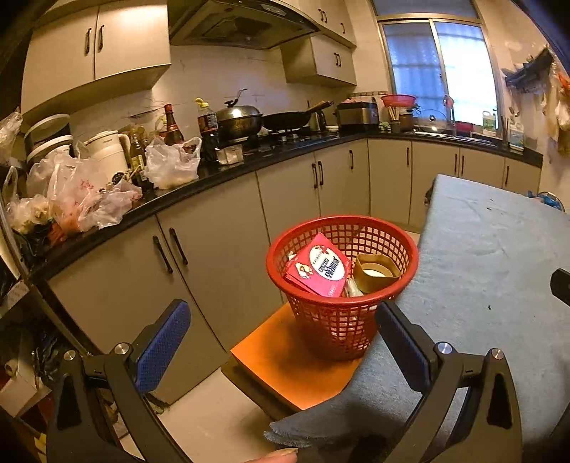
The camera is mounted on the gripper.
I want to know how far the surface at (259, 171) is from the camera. ~78.4 centimetres.
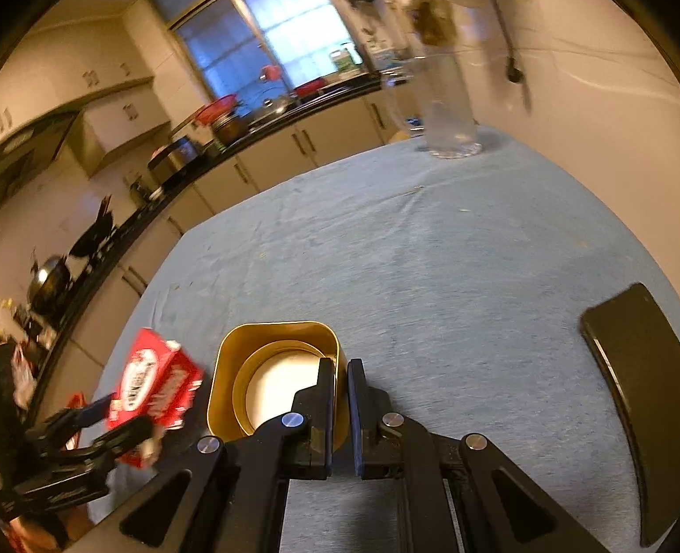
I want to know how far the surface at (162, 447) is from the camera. ~16.5 centimetres.
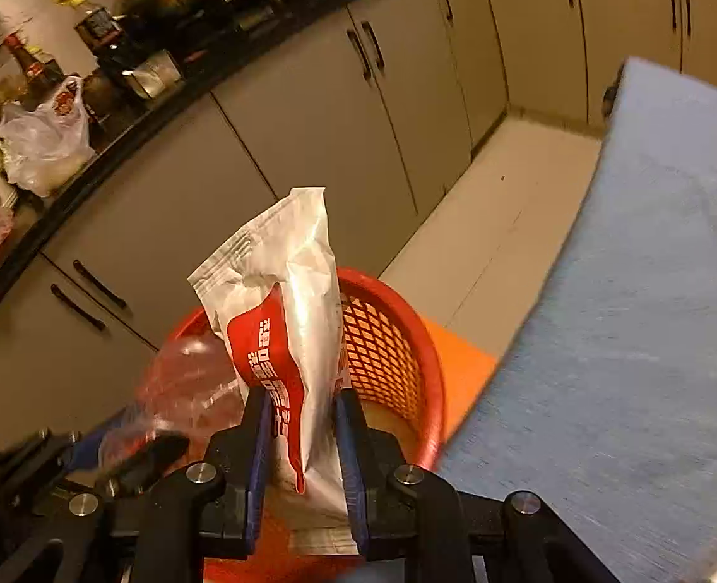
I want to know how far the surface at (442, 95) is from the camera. ~106.8 centimetres.
